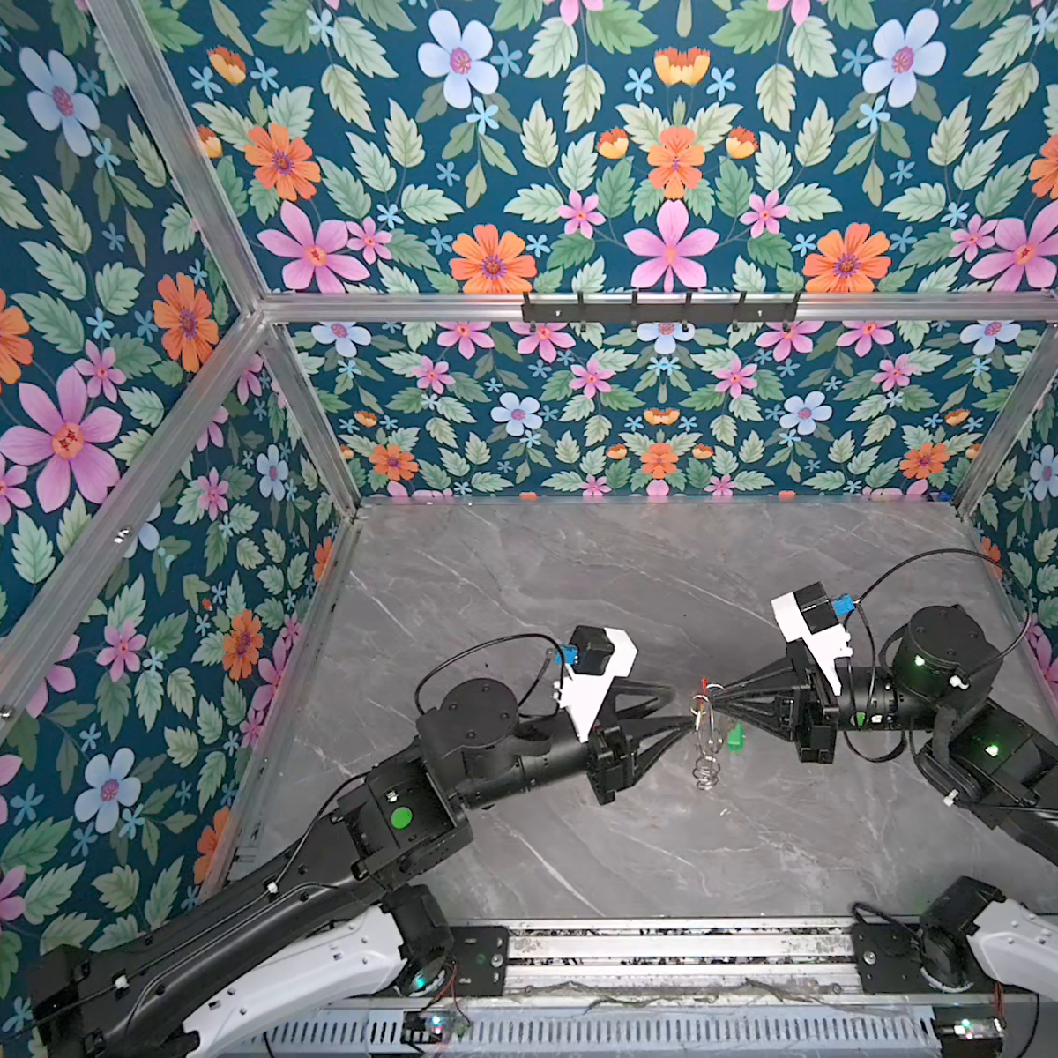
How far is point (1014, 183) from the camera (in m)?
0.836
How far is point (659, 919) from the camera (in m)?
0.789
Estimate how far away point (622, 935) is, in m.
0.783
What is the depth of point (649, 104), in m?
0.759
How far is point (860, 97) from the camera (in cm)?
75.8
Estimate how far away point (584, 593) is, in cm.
110.3
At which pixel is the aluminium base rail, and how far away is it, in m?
(773, 959), 0.771 m
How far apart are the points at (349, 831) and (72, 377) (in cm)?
56.1
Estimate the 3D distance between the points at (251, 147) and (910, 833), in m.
1.209
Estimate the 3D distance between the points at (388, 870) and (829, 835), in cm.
59.6
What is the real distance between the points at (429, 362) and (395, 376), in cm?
6.6
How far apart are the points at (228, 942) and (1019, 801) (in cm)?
57.1
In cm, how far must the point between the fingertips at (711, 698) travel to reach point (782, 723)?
6.6
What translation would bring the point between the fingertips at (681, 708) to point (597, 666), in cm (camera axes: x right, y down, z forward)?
-7.5, -5.1, -7.9
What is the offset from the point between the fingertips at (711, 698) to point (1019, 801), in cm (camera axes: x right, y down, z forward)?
21.8, 5.6, -10.4
